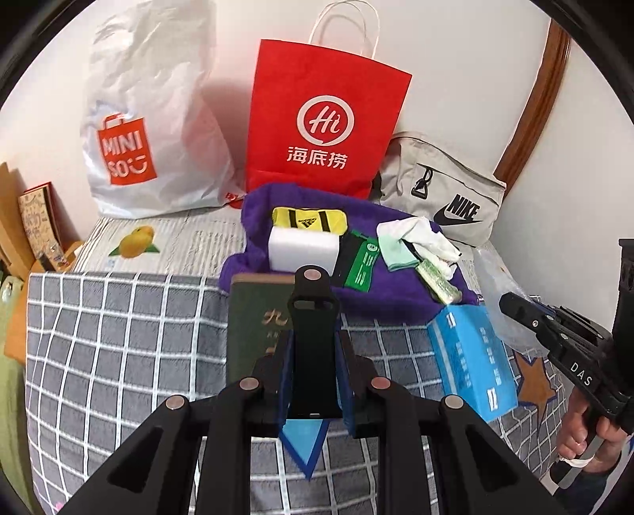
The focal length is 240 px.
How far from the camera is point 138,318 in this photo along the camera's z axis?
0.215m

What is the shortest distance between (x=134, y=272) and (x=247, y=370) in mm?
194

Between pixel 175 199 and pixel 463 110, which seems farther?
pixel 463 110

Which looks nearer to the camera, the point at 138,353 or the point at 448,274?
the point at 138,353

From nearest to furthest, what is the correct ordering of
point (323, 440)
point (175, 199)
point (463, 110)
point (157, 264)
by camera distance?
point (323, 440), point (157, 264), point (175, 199), point (463, 110)

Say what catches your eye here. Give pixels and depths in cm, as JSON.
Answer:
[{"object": "green packet", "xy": [438, 281], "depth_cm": 30.6}, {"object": "dark green box", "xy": [254, 325], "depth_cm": 19.3}, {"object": "yellow pouch", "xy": [309, 218], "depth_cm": 35.6}, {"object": "white sponge block", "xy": [303, 248], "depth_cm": 27.6}, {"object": "green tag", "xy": [363, 267], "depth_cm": 33.8}, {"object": "blue tissue pack", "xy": [472, 357], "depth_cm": 22.4}]

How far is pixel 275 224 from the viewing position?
0.321 meters

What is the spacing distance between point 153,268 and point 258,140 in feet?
0.798

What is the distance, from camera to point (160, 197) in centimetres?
28.1

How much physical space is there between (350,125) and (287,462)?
1.420 ft

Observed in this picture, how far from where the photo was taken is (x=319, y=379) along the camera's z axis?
0.110 meters

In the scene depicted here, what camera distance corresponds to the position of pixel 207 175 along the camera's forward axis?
30.8 cm

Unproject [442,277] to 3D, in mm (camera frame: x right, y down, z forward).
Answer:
(181, 3, 308)

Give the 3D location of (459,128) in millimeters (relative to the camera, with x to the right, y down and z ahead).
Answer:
(369, -369, 446)

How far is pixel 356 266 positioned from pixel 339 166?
0.573 feet

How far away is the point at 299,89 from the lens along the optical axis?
26.9cm

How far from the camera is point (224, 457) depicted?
0.046m

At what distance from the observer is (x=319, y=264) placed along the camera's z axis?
11.53 inches
